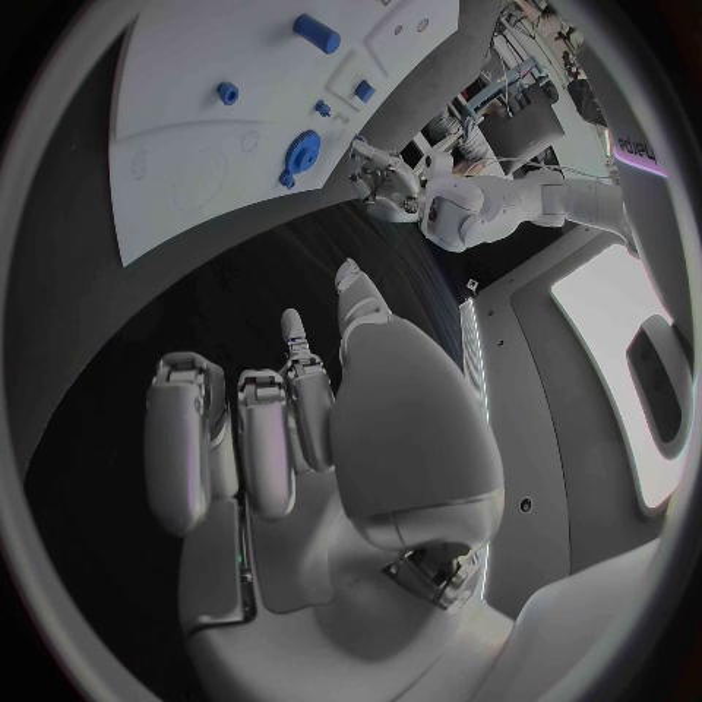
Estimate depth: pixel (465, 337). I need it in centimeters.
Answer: approximately 218.7 cm
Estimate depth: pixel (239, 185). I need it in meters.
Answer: approximately 0.190 m
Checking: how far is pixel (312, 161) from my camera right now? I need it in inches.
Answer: approximately 9.4 in
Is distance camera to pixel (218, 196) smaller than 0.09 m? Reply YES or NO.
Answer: NO
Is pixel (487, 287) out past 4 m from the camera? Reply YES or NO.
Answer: NO
